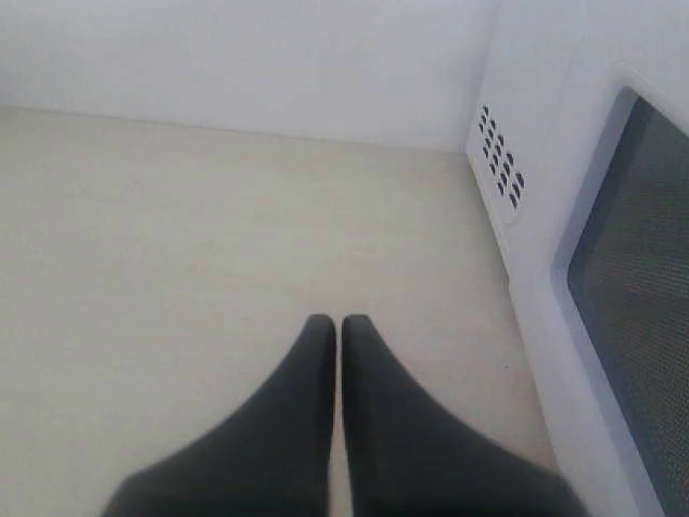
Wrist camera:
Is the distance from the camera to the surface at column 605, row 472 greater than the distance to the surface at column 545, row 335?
no
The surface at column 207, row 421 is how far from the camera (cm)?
It's roughly 33 centimetres from the lens.
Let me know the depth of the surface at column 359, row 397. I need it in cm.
Roughly 8 centimetres.
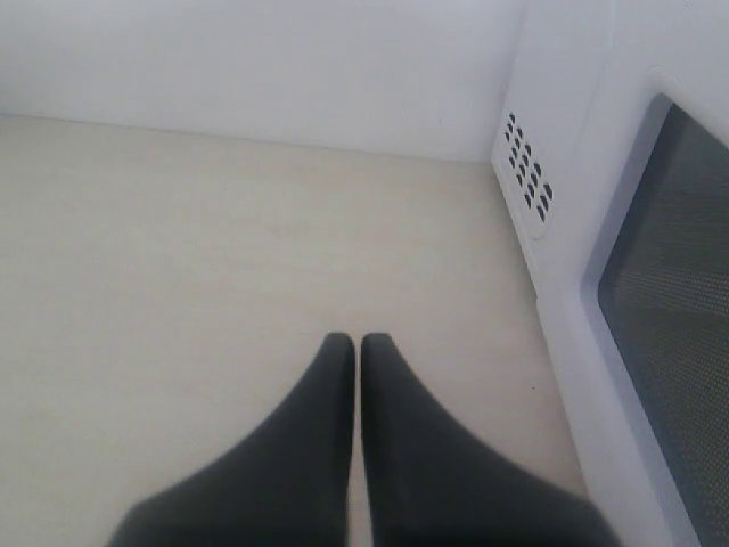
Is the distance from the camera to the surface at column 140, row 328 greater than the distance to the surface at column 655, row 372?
yes
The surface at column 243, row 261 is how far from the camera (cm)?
It's roughly 48 centimetres from the lens.
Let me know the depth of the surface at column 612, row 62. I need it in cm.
Roughly 36 centimetres.
